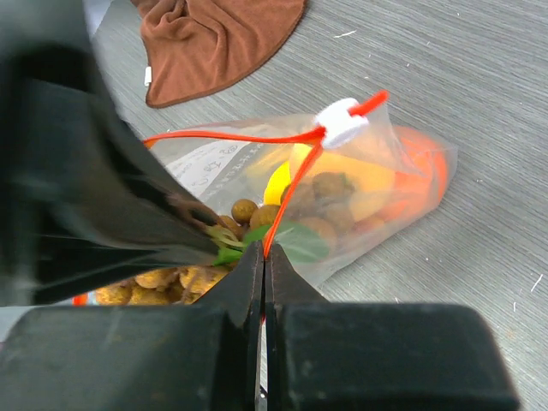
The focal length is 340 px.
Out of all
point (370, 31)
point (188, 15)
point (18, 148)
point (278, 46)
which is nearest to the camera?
point (18, 148)

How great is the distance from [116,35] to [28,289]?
58.8 centimetres

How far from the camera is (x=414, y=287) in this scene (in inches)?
12.69

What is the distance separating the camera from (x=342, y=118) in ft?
0.332

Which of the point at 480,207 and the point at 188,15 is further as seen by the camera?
the point at 188,15

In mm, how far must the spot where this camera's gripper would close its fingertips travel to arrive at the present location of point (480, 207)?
250

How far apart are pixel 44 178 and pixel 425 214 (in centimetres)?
32.6

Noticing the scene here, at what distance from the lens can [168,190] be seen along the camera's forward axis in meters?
0.127

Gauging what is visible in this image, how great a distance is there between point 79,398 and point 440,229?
33.9cm

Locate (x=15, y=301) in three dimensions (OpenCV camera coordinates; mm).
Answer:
(-85, 31, 111)

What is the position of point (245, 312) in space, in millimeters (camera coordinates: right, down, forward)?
(-5, 23, 74)

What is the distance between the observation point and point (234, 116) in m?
0.438

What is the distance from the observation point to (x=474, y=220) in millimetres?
305

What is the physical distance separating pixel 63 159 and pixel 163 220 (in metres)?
0.059

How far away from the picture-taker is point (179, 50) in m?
0.487

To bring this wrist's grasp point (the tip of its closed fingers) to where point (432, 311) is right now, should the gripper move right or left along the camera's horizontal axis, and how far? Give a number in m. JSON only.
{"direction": "right", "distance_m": 0.019}

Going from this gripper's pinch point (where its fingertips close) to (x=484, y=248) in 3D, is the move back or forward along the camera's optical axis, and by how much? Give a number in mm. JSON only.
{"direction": "forward", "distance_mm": 151}

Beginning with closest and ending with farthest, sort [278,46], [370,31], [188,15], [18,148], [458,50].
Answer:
[18,148]
[458,50]
[370,31]
[278,46]
[188,15]

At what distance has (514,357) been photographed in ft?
0.926

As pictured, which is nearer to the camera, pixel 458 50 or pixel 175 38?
pixel 458 50

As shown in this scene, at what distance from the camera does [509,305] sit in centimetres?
28.7

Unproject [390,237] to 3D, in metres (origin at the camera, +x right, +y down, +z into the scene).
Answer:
(0.121, 0.028, 0.336)

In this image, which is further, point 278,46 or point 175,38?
point 175,38

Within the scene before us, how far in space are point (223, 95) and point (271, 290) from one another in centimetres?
40.3

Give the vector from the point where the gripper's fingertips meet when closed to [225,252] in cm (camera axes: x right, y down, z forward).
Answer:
(-2.0, 0.4, 2.1)

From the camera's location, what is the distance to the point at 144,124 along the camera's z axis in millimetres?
511

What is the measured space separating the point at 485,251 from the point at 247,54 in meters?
0.352
